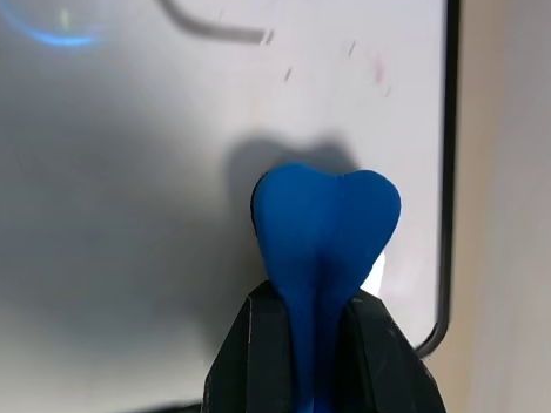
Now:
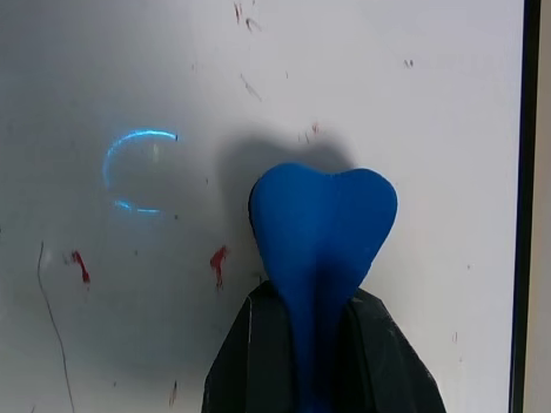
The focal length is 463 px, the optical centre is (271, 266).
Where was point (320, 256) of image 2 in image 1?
moved
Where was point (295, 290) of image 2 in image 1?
moved
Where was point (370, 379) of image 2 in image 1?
on the gripper
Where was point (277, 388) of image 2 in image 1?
on the gripper
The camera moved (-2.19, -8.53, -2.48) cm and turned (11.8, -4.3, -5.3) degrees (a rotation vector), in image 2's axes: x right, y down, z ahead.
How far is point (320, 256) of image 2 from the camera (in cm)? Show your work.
In image 1: it moved, so can't triangulate
Depth by eye ≈ 11.2 cm
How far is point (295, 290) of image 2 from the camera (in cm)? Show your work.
In image 1: it moved, so can't triangulate
Depth by eye ≈ 11.1 cm
